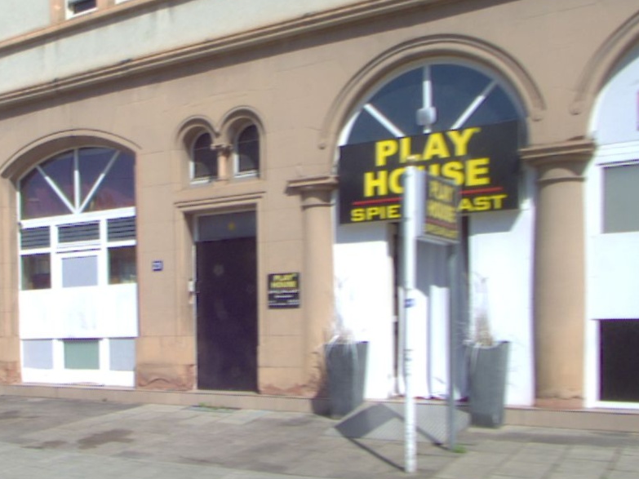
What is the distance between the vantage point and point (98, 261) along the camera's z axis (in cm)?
1274

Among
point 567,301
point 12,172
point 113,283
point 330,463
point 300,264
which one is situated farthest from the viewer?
point 12,172

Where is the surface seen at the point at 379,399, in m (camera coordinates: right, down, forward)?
(0.74, 1.96, 10.40)

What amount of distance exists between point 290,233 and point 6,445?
4.59m

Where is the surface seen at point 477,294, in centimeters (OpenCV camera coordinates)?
(179, 64, 990)

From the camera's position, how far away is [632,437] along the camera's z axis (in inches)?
344

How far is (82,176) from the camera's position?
12.8 m

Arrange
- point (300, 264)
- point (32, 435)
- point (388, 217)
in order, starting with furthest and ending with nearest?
1. point (300, 264)
2. point (32, 435)
3. point (388, 217)

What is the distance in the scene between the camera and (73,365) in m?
12.5

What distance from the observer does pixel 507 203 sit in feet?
31.7

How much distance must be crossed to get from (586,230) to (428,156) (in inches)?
74.5

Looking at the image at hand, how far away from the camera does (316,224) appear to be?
10.6 m

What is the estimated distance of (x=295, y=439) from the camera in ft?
28.5

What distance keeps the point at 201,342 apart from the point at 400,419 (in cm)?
344

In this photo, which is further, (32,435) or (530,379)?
(530,379)

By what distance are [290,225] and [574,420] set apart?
4085mm

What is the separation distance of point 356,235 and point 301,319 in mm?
3520

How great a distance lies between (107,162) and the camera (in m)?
12.1

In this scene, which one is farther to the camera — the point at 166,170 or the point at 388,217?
the point at 166,170

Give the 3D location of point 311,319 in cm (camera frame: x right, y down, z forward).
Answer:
(-12, 101, 1069)

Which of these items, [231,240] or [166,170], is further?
[166,170]

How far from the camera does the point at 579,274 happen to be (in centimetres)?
948

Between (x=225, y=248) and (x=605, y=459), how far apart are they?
17.7ft
